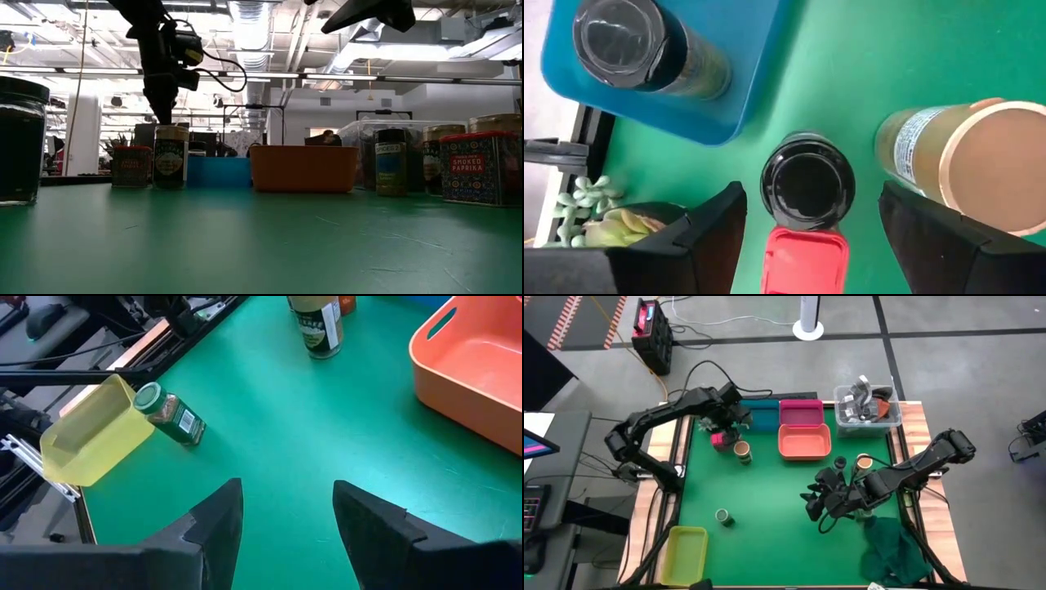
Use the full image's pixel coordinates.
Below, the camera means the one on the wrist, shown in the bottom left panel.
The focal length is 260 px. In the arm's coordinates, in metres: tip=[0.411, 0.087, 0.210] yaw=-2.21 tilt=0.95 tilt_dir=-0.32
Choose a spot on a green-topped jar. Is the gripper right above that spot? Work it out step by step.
Green-topped jar: pixel (169, 414)
Where the gripper would land: (353, 553)
Offset right in the picture ≈ -0.200 m
Offset up in the picture ≈ 0.174 m
Picture right, in the arm's axes = (cos(yaw), sin(yaw)) = (cos(-2.21), sin(-2.21)) = (-0.597, -0.803)
Picture up, in the arm's axes = (-sin(yaw), cos(yaw)) = (0.803, -0.597)
Move = offset right × picture right + offset up × picture up = -0.200 × (-0.597, -0.803) + 0.174 × (0.803, -0.597) = (0.259, 0.057) m
Goal = tip + move = (0.411, 0.087) + (0.259, 0.057) = (0.670, 0.144) m
Distance to move = √(0.259² + 0.057²) = 0.265 m
Lined up (within 0.02 m)? 0.265 ≥ 0.02, so no
